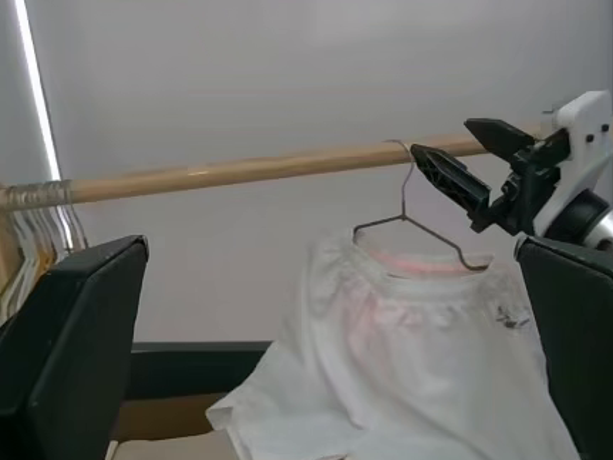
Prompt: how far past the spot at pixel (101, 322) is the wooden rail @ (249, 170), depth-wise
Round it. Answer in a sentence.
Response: Behind the spot at pixel (101, 322), at a greater camera distance, sits the wooden rail @ (249, 170), by 22 inches.

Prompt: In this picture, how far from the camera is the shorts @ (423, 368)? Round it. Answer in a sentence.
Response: Seen from the camera, the shorts @ (423, 368) lies at a depth of 25 inches.

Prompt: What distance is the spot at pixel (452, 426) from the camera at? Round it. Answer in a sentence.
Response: The range from the camera to the spot at pixel (452, 426) is 24 inches.

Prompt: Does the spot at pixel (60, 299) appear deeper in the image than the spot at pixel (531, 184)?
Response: No.

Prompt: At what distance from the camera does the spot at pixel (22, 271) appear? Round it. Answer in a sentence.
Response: The distance from the camera to the spot at pixel (22, 271) is 26 inches.

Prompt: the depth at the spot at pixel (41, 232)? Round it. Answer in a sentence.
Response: The spot at pixel (41, 232) appears at a camera distance of 26 inches.

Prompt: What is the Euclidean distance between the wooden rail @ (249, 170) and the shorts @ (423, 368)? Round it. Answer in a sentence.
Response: The 3D distance between the wooden rail @ (249, 170) and the shorts @ (423, 368) comes to 12 inches.

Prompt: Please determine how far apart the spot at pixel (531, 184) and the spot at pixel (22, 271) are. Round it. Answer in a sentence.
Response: The vector from the spot at pixel (531, 184) to the spot at pixel (22, 271) has a length of 23 inches.

